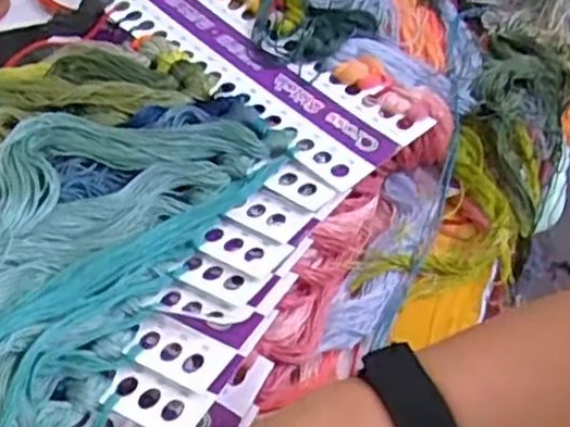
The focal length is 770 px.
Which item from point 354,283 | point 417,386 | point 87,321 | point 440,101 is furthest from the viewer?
point 440,101

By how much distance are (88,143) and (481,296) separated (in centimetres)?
23.9

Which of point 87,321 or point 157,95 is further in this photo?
point 157,95

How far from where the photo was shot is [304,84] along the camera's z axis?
0.474m

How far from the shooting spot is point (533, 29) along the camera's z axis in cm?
58.2

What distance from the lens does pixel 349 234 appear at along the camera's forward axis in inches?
17.66

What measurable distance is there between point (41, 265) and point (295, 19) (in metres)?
0.236

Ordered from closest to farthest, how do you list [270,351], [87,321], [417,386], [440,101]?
[417,386], [87,321], [270,351], [440,101]

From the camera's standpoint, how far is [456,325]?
17.75 inches

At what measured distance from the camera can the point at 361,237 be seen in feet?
1.531

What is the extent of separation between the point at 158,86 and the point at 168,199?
0.286 ft

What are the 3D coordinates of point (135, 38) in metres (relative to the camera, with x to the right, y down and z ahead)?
(-0.099, -0.115, 0.493)

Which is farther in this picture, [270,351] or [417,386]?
[270,351]

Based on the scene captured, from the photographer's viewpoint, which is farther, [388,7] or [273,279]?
[388,7]

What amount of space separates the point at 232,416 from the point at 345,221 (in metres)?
0.131

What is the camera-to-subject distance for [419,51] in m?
0.512

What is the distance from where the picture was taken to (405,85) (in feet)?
1.594

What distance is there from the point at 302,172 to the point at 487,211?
0.126 m

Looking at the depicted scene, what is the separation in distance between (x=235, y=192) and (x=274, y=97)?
77 mm

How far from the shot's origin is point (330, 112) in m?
0.459

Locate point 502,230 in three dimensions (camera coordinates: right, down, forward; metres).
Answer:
(0.129, 0.010, 0.468)

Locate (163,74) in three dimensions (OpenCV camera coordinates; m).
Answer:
(-0.075, -0.086, 0.464)

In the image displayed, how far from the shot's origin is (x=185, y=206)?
0.410 meters
